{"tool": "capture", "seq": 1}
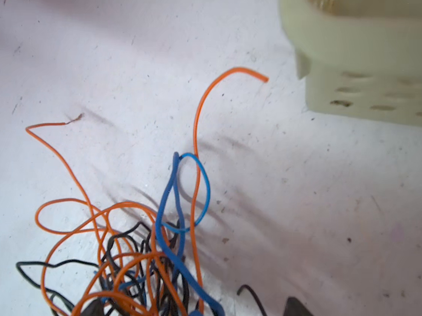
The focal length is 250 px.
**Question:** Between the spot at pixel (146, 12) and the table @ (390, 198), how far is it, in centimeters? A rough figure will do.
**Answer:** 18

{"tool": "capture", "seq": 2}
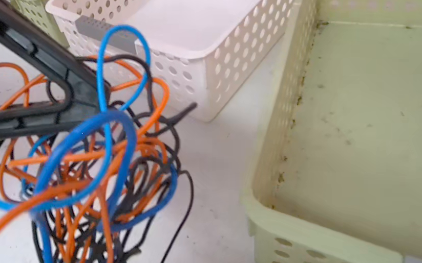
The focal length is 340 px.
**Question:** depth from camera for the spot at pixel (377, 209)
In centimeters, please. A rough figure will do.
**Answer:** 27

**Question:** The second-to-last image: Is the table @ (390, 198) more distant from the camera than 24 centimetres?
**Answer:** No.

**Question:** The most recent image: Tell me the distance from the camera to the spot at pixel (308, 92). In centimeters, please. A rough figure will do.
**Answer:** 34

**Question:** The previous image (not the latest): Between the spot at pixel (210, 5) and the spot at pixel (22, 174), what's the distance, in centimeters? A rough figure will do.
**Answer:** 19

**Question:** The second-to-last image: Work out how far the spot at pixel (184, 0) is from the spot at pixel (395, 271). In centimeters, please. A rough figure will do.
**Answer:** 18

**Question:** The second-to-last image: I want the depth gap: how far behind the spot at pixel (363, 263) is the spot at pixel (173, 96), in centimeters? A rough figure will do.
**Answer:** 4

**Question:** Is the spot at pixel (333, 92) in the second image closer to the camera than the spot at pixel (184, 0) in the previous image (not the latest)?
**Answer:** No.

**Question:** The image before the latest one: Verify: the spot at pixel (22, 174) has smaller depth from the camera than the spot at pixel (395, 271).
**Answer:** No.

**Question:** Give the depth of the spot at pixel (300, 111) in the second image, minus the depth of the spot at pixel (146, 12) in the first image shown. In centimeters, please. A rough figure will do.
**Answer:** 15

